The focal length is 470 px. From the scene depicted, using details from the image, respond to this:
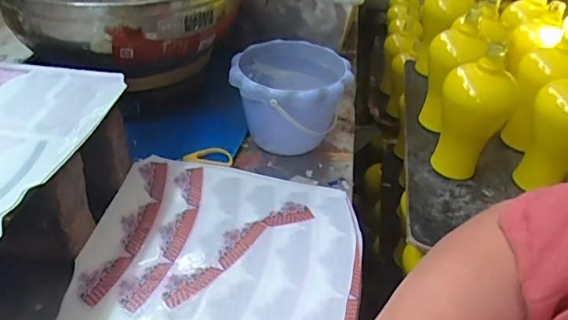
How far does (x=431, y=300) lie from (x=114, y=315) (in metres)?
0.291

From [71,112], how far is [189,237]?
0.178 m

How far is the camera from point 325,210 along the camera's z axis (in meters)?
0.567

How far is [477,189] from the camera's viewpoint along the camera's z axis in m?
0.743

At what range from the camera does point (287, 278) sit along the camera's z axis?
47.8 centimetres

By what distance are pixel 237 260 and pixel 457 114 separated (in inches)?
15.79

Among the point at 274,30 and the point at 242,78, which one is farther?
the point at 274,30

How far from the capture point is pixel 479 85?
2.159 ft

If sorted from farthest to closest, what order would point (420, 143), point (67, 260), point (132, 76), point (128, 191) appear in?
point (420, 143) → point (132, 76) → point (128, 191) → point (67, 260)

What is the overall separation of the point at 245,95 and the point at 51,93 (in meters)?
0.215

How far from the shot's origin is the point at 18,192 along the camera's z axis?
0.371 metres

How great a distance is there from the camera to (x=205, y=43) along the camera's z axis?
623 millimetres

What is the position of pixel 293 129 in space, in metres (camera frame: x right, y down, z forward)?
(0.011, -0.038, 0.584)

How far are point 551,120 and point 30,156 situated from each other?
64.5 centimetres

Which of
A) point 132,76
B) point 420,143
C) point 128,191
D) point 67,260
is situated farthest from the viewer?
point 420,143

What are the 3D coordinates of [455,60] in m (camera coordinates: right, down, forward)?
(0.271, -0.158, 0.748)

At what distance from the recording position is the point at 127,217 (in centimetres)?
53.0

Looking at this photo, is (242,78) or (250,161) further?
(250,161)

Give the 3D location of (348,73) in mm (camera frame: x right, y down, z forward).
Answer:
(83, -111, 608)

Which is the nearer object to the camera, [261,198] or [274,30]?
[261,198]

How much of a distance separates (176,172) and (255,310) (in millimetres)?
221

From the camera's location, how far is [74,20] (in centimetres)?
52.8

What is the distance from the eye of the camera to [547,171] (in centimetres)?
74.3
